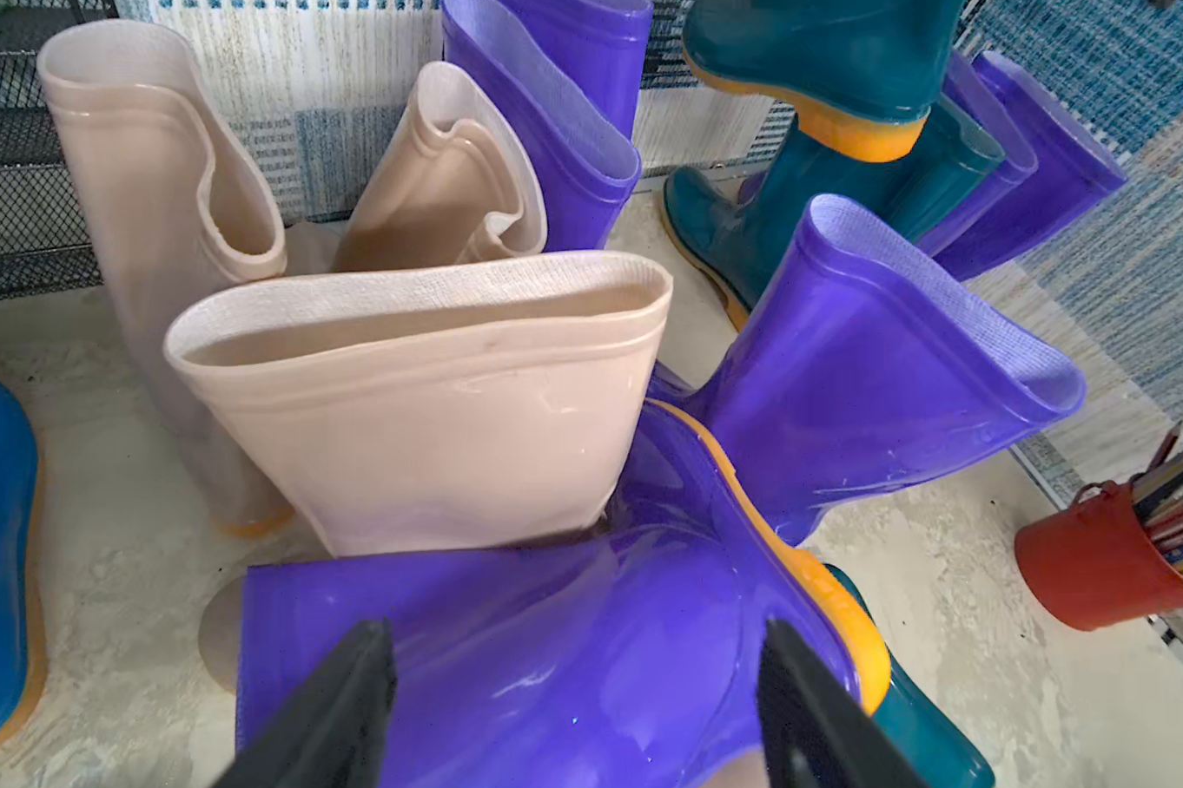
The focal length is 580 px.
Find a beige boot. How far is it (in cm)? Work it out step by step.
Pixel: (429, 402)
Edge pixels: (227, 426), (645, 388)
Size in the image = √((645 − 227)² + (426 − 388)²) = 420 px
Actual size ≈ 14.6 cm
Distance = focal length × actual size ÷ size in the image = 580 × 14.6 ÷ 420 = 20.2 cm
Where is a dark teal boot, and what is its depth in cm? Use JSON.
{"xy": [730, 239], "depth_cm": 62.9}
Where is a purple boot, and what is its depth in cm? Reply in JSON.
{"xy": [875, 380], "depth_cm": 33.7}
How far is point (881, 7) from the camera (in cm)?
34.4
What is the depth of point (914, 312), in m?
0.317
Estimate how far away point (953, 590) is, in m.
0.526
